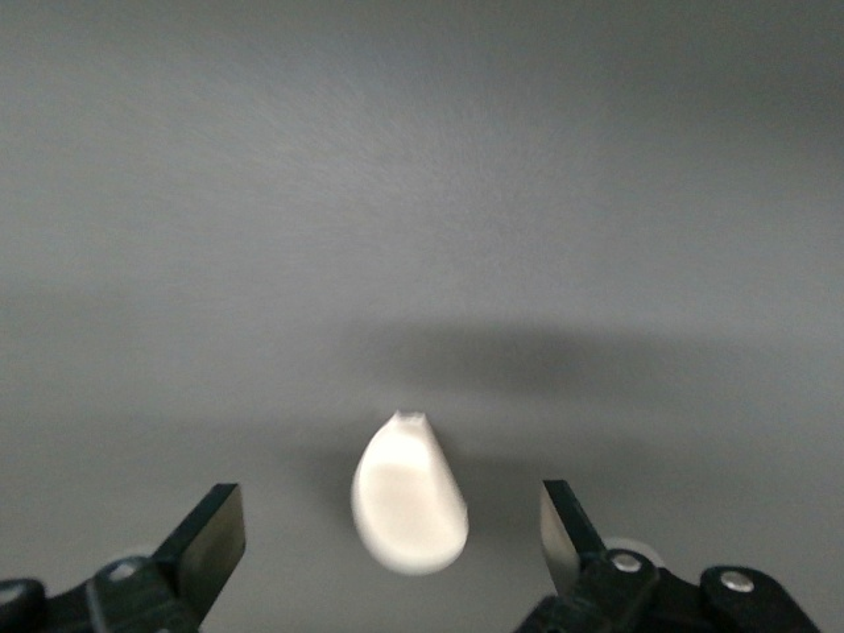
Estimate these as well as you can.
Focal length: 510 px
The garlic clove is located 2.9 inches from the end effector's fingertips.
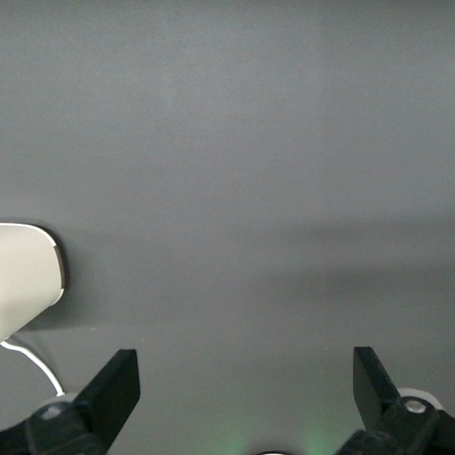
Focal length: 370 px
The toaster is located 16.6 inches from the end effector's fingertips.
